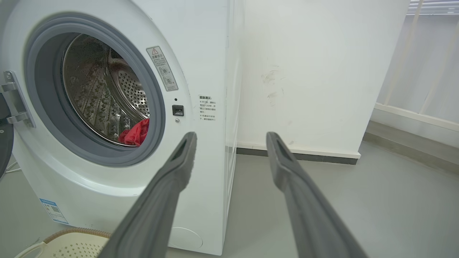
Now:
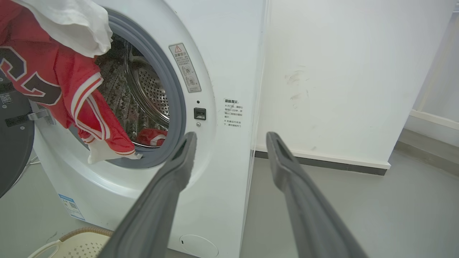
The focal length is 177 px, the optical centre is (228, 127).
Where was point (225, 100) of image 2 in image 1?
[199, 97]
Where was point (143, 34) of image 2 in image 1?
[121, 38]
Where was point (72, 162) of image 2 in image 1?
[54, 164]
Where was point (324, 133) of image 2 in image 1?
[300, 127]
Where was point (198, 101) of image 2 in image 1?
[175, 99]
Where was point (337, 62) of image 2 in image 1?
[308, 62]
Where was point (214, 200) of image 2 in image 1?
[196, 191]
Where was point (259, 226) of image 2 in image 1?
[242, 217]
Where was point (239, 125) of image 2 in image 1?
[213, 119]
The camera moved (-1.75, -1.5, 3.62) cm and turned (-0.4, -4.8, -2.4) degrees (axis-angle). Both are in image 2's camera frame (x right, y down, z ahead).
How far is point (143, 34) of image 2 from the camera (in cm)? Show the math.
Match in image 1: (121, 38)
Lens distortion: small
With the camera's turn undone = (121, 38) rotated by (0.4, 4.8, 2.4) degrees = (144, 37)
Parallax in y = 37 - 34 = 3 px, too small to triangulate
Depth ~ 28.9 cm
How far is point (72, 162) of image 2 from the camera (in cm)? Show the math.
Match in image 1: (54, 164)
Lens distortion: too large to triangulate
Depth ~ 46.9 cm
